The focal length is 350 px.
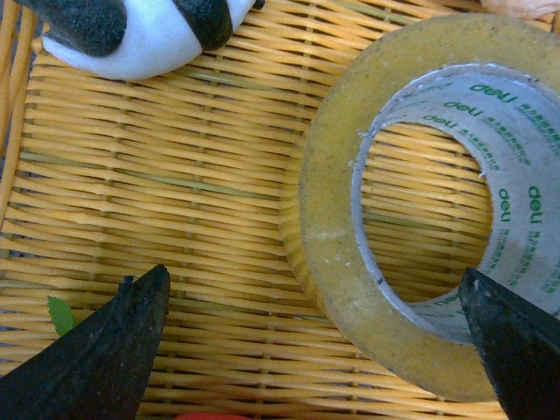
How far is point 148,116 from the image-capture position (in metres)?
0.13

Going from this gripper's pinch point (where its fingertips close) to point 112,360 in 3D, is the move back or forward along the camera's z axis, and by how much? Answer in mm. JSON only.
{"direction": "back", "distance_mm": 30}

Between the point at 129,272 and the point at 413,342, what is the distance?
0.324 ft

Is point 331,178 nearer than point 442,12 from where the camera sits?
Yes

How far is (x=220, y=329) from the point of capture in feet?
0.43

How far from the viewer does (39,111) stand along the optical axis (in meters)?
0.13

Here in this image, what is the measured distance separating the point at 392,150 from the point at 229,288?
86 millimetres

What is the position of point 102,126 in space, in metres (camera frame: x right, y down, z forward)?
(-0.066, -0.033, 0.131)

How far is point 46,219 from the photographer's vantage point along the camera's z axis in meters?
0.12

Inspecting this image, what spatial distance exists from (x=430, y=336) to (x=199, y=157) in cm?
9.9

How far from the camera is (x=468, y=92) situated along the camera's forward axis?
112 millimetres

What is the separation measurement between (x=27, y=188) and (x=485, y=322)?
0.504 feet

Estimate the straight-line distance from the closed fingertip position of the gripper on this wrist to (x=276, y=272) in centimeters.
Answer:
3.7

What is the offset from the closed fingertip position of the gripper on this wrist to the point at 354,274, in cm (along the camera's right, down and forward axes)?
(0.9, -0.3, -1.2)

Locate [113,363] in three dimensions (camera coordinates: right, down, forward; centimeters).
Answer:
(-3.4, 3.1, 7.2)

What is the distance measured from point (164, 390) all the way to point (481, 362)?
0.344 feet

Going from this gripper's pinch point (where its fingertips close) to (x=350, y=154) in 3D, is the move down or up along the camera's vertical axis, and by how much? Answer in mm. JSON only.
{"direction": "up", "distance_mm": 34}

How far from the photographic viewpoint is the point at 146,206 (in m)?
0.13

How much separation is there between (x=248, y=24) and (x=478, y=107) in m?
0.09

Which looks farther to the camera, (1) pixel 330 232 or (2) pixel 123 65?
(2) pixel 123 65

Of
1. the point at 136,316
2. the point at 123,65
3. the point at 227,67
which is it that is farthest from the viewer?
the point at 227,67

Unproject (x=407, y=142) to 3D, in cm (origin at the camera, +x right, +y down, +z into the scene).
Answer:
(5.3, -3.0, 14.5)

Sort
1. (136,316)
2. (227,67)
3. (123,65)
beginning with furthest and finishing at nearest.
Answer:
(227,67) > (123,65) > (136,316)

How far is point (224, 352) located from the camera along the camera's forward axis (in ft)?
0.43

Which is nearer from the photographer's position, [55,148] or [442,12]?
[55,148]

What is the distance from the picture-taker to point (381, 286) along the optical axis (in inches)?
3.57

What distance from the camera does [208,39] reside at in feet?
0.40
